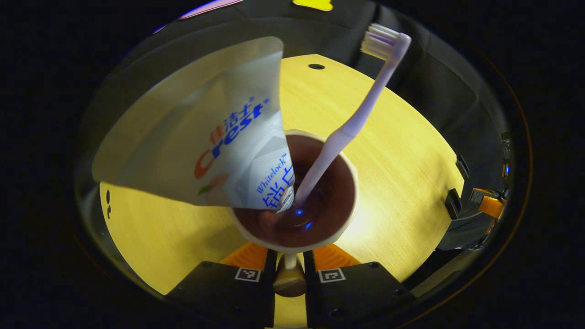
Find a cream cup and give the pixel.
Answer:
(297, 191)

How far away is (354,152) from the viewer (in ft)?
0.750

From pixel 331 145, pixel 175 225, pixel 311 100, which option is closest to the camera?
pixel 331 145

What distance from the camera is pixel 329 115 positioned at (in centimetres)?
26.2

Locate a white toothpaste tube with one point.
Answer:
[219, 136]

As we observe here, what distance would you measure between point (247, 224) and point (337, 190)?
68 mm

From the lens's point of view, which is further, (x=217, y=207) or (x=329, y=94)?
(x=329, y=94)

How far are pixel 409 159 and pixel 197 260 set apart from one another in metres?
0.433

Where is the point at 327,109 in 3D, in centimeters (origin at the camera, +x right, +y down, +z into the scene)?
(7.3, -13.5, 26.9)

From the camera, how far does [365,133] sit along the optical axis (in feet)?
0.808

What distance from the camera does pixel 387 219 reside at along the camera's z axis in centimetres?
18.2

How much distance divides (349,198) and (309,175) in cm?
3.2

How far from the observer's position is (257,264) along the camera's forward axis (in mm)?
77

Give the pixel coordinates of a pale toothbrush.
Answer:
[361, 114]

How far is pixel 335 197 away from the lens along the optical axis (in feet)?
0.343

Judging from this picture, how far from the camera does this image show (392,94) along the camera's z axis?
31.3cm

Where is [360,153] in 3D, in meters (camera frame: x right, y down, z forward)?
(0.116, -0.028, 0.228)

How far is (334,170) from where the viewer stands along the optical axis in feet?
0.329

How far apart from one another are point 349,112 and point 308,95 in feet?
0.328
